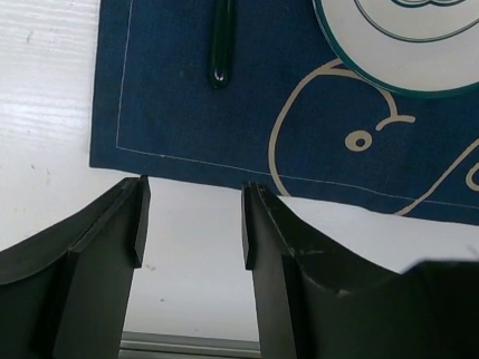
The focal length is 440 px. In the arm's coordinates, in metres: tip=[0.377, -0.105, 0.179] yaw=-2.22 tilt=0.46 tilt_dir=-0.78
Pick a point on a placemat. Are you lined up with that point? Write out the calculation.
Placemat: pixel (297, 126)
Where the gripper would land: (186, 66)
Gap right in the image ≈ 0.080 m
Gap up in the image ≈ -0.046 m
Image right, in the arm's axes = (cos(yaw), sin(yaw)) = (cos(-2.22), sin(-2.22)) = (-0.605, -0.797)
Image up, in the arm's axes = (-sin(yaw), cos(yaw)) = (0.797, -0.605)
Move = gap right × image right + gap up × image up = 0.080 × (-0.605, -0.797) + (-0.046) × (0.797, -0.605) = (-0.085, -0.036) m
Goal = tip + move = (0.377, -0.105) + (-0.085, -0.036) = (0.292, -0.141) m
Length of the move = √((-0.085)² + (-0.036)²) = 0.092 m
Lined up (within 0.02 m)? 0.092 ≥ 0.02, so no
